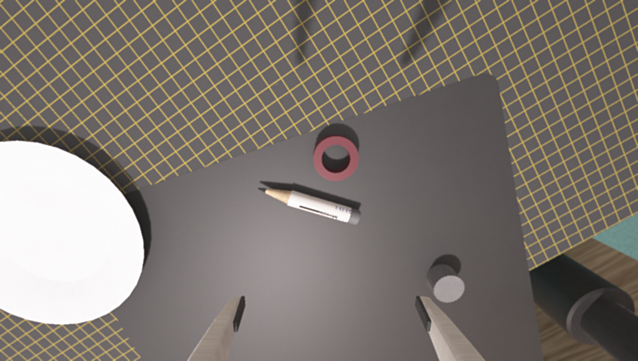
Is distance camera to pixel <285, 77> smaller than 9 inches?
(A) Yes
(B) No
B
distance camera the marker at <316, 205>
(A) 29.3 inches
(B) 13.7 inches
B
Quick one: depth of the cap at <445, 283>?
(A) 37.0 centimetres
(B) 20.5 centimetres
A
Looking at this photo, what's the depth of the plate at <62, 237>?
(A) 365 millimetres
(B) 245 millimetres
A
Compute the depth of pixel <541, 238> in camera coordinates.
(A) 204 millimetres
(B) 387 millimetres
B
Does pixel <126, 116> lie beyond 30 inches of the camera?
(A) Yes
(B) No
B
